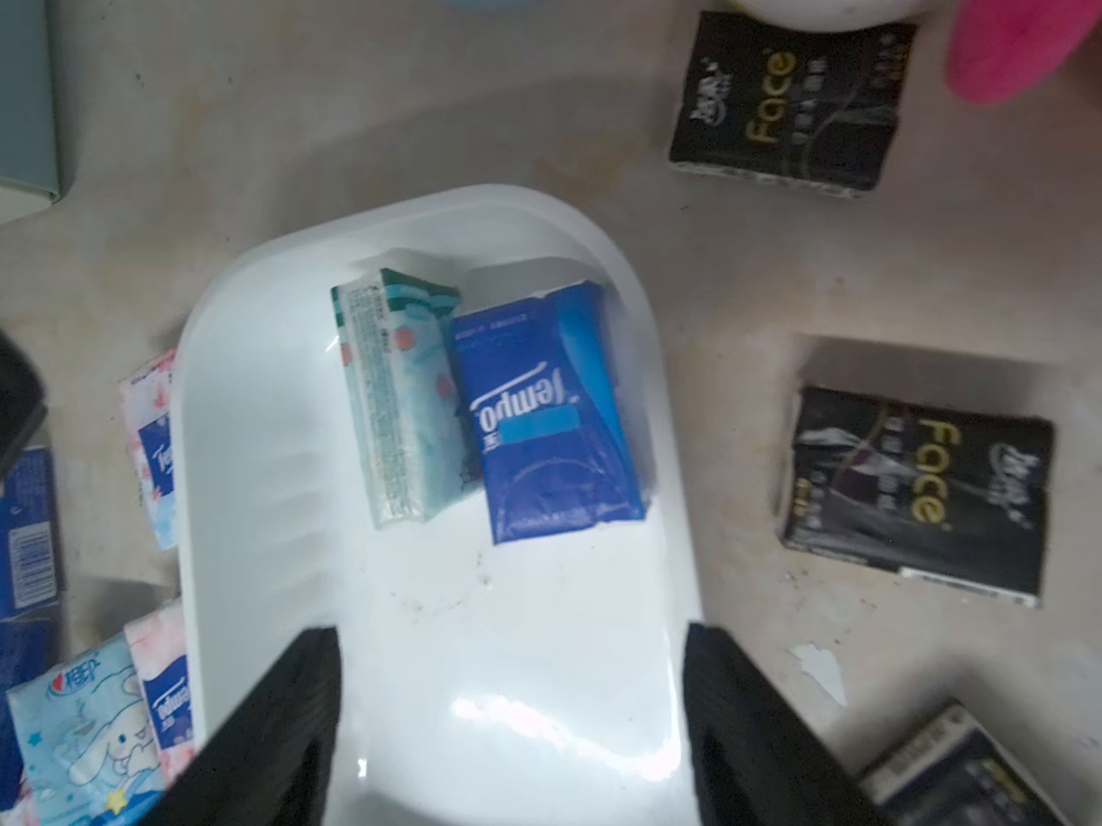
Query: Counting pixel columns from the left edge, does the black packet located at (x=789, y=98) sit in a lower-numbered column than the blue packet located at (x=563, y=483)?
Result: no
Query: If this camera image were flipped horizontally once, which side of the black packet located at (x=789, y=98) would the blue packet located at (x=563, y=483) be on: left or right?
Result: right
